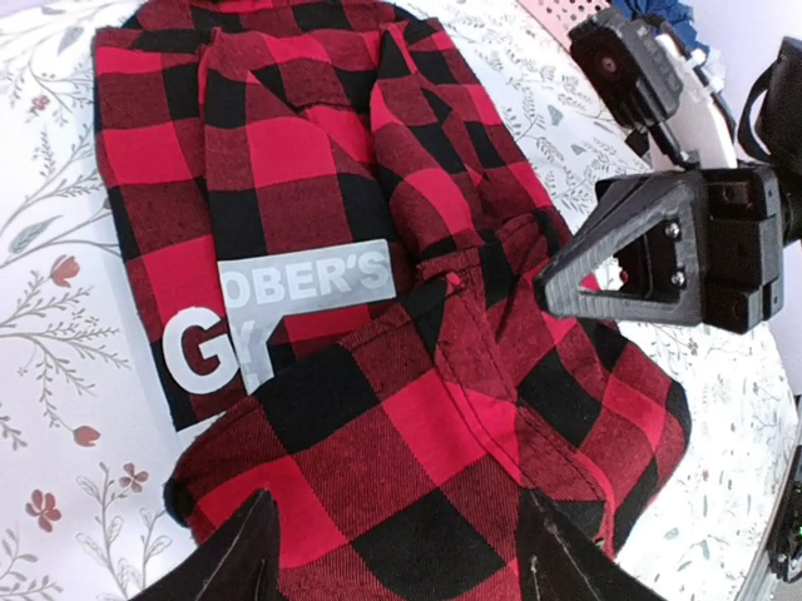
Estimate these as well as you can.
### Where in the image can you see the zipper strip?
The camera can't see the zipper strip from here.

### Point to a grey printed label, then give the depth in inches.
(307, 282), 7.3 inches

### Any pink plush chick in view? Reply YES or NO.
NO

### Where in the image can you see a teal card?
I don't see any teal card in this image.

